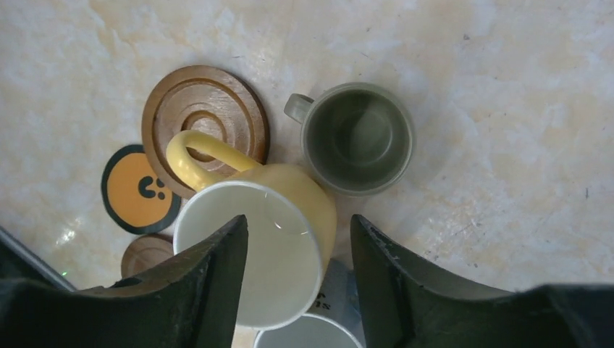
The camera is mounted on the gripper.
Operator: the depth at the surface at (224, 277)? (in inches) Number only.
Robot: 4.1
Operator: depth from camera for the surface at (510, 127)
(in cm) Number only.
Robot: 20.6
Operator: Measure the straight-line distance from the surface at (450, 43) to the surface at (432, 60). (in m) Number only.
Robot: 0.015
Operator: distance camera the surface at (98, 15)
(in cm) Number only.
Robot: 26.2
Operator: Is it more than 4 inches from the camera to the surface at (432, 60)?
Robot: yes
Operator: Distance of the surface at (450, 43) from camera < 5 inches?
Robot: no
